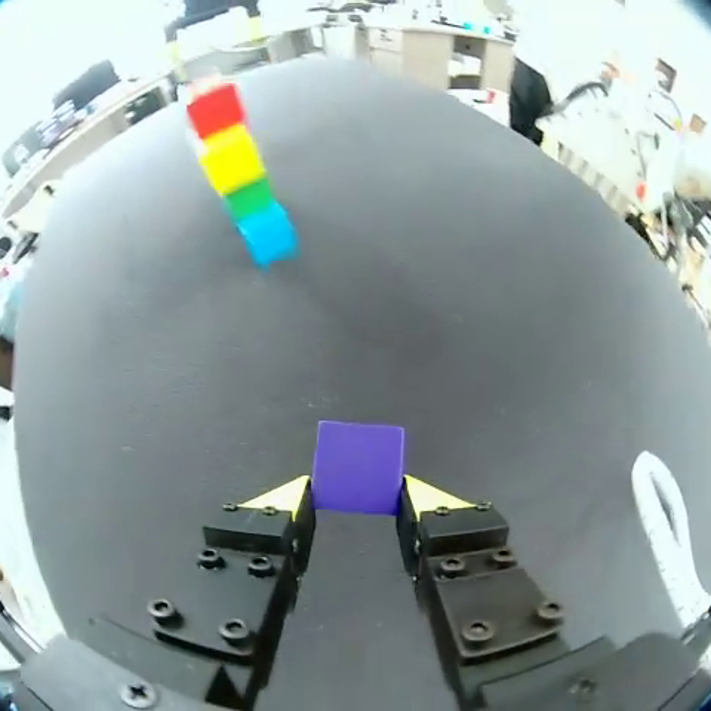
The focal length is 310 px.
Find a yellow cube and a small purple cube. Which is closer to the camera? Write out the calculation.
Yellow cube: at (230, 162), depth ≈ 13.7 cm
Small purple cube: at (359, 458), depth ≈ 10.4 cm
Compare the depths: 10.4 < 13.7
Closer: small purple cube
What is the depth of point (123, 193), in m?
0.285
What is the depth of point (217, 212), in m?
0.237
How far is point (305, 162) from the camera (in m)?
0.257
